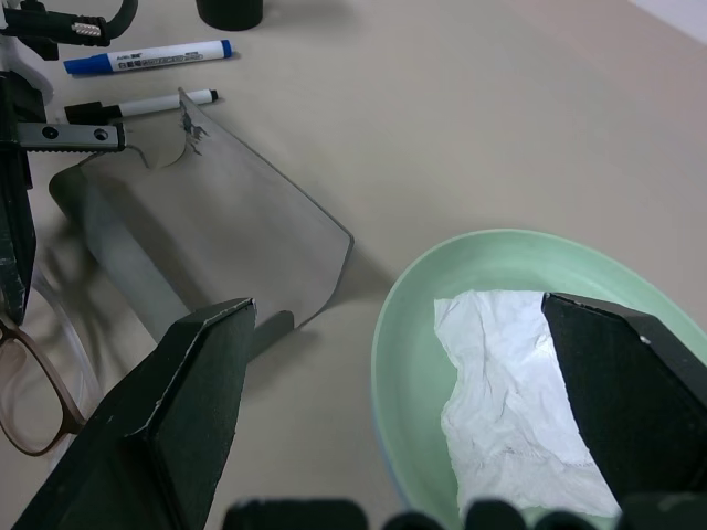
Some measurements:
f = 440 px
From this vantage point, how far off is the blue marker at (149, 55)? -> 34.3 centimetres
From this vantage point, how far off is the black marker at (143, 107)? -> 30.9 centimetres
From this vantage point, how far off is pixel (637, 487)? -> 7.1 centimetres
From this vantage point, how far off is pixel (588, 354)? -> 8.5 centimetres
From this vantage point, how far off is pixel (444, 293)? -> 24.6 centimetres
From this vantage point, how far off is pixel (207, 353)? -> 7.4 centimetres
